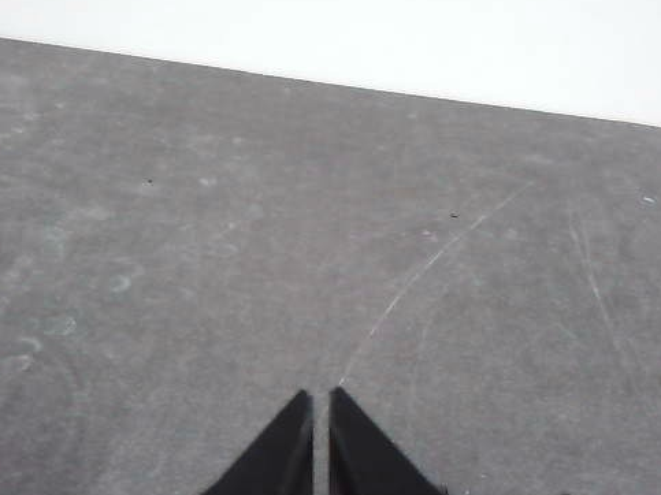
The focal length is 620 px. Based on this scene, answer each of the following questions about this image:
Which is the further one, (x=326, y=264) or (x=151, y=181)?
(x=151, y=181)

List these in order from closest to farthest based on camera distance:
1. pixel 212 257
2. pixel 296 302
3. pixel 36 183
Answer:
pixel 296 302
pixel 212 257
pixel 36 183

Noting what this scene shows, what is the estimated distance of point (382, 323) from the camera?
0.337 m

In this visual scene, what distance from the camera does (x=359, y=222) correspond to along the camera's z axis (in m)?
0.427

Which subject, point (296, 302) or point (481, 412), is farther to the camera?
point (296, 302)

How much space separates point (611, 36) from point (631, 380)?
0.430 m

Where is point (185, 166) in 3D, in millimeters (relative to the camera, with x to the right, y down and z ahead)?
(-108, -61, 459)

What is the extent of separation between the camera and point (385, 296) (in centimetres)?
35.8

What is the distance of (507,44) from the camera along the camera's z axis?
2.087 ft

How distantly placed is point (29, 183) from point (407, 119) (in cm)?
35.7

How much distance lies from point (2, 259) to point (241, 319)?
0.135 m

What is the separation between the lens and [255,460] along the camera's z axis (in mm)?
92

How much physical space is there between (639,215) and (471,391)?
0.285 m

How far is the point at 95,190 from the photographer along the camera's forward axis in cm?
40.8

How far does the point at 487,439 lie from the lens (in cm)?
27.9

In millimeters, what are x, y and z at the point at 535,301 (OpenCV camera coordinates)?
(124, 33, 377)

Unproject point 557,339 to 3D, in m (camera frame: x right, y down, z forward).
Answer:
(0.127, 0.052, 0.348)

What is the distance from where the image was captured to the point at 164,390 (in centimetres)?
27.3

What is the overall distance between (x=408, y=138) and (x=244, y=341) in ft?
1.061

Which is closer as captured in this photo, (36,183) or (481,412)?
(481,412)

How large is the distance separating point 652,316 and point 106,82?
491mm

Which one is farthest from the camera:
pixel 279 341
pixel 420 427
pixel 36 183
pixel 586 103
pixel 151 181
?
pixel 586 103

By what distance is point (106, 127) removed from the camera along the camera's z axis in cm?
49.4
